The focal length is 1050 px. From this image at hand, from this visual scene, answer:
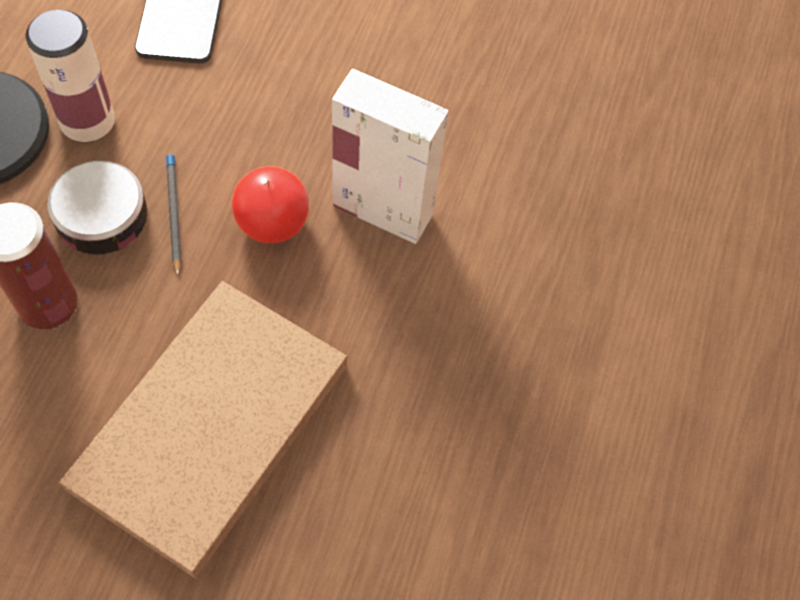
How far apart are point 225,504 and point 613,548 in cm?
32.1

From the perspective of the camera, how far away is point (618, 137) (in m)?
1.057

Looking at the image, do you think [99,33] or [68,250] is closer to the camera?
[68,250]

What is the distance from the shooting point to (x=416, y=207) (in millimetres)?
934

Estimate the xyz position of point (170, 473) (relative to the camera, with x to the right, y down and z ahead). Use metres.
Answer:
(-0.186, 0.141, 0.853)

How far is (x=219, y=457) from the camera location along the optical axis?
2.825ft

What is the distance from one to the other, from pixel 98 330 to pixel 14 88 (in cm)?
27.2

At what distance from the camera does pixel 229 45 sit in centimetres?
108.3

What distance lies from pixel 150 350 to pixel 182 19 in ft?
1.213

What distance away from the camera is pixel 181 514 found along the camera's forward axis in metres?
0.838

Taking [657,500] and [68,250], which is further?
[68,250]

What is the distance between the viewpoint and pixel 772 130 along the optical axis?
1.071 metres

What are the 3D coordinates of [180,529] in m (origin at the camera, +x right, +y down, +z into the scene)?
(-0.174, 0.182, 0.833)

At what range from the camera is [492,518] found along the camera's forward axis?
0.875 m

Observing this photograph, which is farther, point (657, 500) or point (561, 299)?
point (561, 299)

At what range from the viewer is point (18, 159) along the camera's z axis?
0.987 metres

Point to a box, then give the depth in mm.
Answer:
(205, 428), 872 mm

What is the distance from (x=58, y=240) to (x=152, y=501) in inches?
10.94
